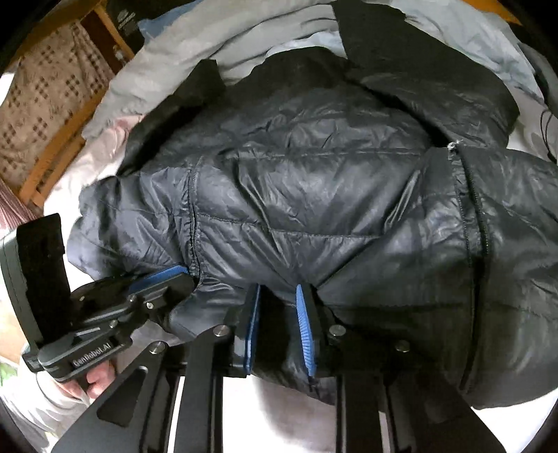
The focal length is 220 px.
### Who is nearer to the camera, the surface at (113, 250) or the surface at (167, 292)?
The surface at (167, 292) is closest.

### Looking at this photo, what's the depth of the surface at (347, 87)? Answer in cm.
About 17.7 cm.

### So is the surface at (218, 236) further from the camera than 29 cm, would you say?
no

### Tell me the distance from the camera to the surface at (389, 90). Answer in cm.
Somewhere near 14.6 cm.

